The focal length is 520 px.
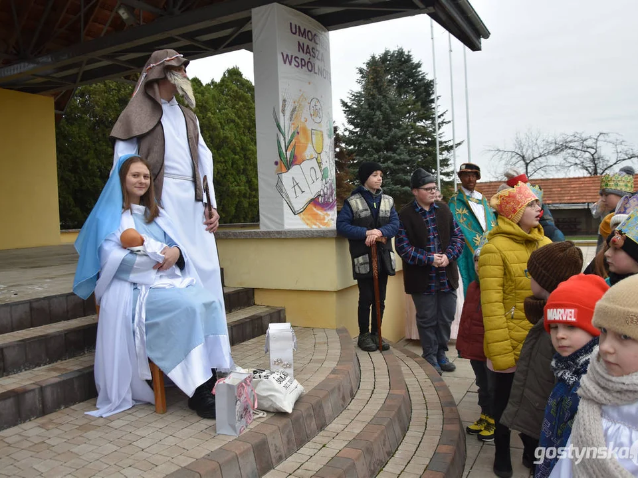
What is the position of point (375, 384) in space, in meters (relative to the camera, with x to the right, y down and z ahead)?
(0.42, 1.08, 3.89)

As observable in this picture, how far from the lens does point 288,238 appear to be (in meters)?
5.30

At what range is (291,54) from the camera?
6.90m

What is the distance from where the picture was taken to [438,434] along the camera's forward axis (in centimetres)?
335

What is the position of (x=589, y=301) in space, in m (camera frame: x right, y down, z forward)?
(1.05, 0.24, 2.05)

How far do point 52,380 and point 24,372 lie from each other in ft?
1.01

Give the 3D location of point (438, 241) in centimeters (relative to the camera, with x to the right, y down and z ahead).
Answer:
(111, 2, 485)

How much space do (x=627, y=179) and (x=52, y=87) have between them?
11.1 m

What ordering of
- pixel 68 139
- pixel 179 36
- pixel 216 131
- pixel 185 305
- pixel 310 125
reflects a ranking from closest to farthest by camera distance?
pixel 185 305
pixel 310 125
pixel 179 36
pixel 68 139
pixel 216 131

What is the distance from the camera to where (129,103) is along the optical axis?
3.53 metres

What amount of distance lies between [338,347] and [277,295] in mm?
1221

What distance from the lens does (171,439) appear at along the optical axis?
2.66 metres

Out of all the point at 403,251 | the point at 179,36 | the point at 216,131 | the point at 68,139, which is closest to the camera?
the point at 403,251

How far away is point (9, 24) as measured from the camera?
960 cm

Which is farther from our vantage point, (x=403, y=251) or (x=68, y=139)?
(x=68, y=139)

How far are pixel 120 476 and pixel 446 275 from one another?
335 centimetres

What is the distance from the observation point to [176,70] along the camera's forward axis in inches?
138

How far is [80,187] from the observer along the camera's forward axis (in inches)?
611

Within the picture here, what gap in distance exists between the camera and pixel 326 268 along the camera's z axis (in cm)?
512

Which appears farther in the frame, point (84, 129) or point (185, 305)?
point (84, 129)

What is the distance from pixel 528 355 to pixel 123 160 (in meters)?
2.67

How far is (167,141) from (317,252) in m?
2.05

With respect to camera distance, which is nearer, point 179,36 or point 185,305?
point 185,305
